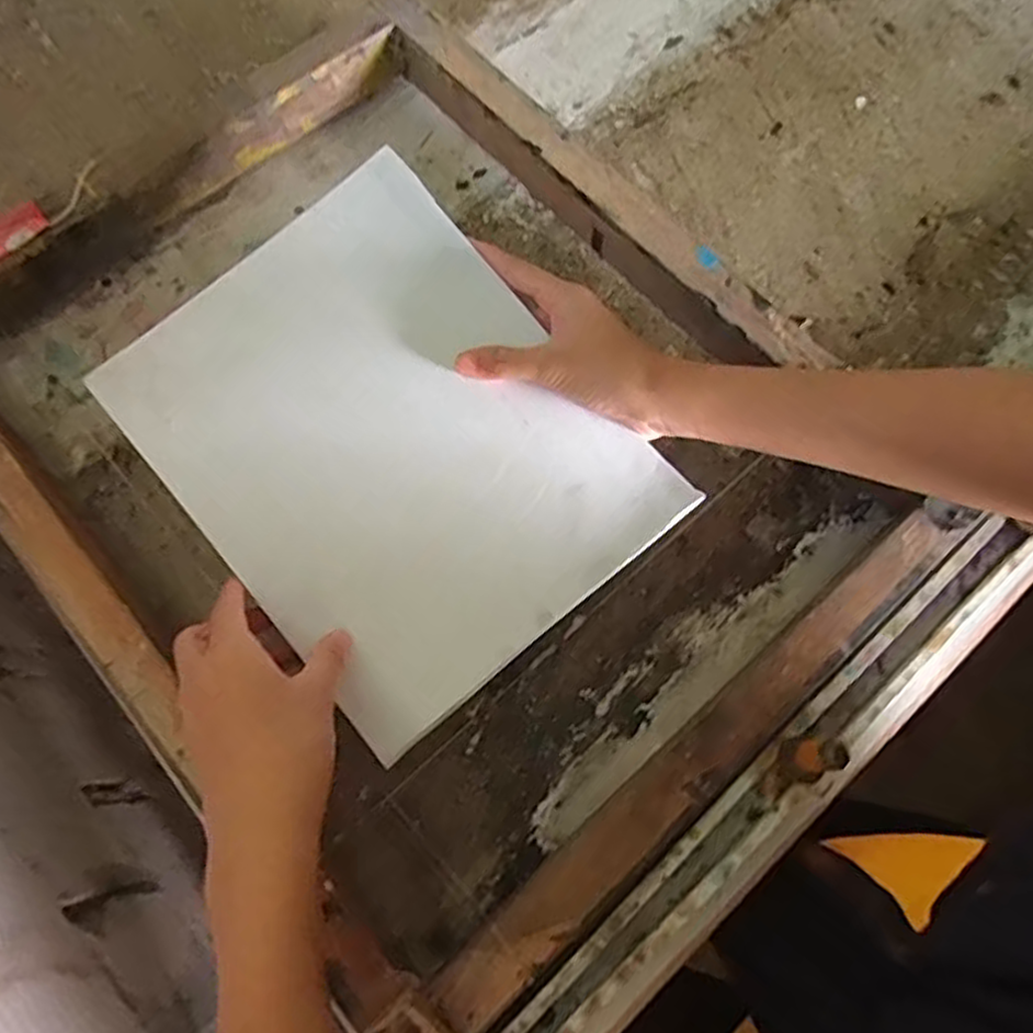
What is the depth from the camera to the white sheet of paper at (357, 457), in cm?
40.7
